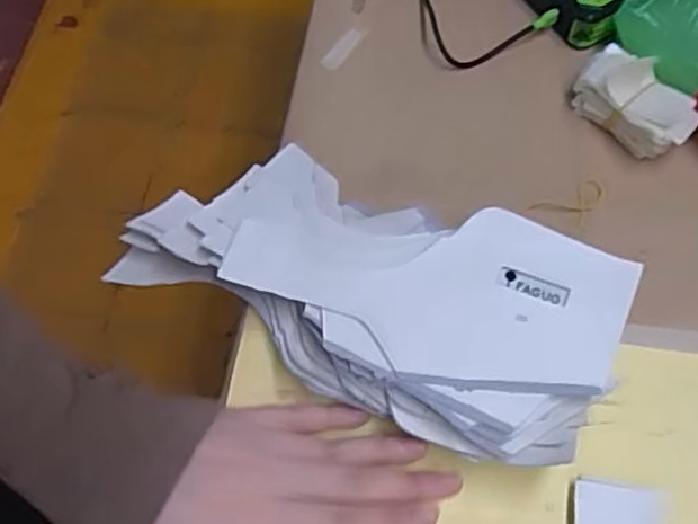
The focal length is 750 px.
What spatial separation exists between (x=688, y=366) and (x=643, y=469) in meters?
0.064

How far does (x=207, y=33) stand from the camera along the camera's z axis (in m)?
1.396

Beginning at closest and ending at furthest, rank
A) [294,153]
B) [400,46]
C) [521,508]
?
[521,508], [294,153], [400,46]

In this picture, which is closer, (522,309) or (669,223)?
(522,309)

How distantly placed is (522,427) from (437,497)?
0.049 metres

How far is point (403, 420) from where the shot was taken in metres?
0.338

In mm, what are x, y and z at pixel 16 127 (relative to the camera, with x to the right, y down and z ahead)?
(-568, -228, 1318)

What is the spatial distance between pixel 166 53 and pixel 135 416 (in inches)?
46.03

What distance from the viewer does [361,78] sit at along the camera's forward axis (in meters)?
0.469

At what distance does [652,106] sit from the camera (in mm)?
422

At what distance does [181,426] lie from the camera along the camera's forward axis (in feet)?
1.070

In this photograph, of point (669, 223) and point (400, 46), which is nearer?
point (669, 223)

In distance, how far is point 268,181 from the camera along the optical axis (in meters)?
0.411

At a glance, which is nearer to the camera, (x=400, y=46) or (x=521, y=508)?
(x=521, y=508)

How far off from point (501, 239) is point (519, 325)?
4.5 cm

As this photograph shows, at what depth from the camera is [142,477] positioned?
309 millimetres

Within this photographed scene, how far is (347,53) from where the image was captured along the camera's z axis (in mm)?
475

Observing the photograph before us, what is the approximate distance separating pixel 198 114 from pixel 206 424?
1.089 metres

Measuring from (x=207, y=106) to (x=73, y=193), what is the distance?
0.275 m

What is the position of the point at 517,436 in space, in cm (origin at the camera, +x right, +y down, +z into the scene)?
(7.5, 7.7, 32.5)

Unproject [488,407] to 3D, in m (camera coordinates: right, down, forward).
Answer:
(0.062, 0.065, 0.326)

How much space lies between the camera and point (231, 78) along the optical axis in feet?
4.516

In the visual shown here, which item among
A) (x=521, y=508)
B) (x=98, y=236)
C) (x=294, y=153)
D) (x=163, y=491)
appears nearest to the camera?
(x=163, y=491)
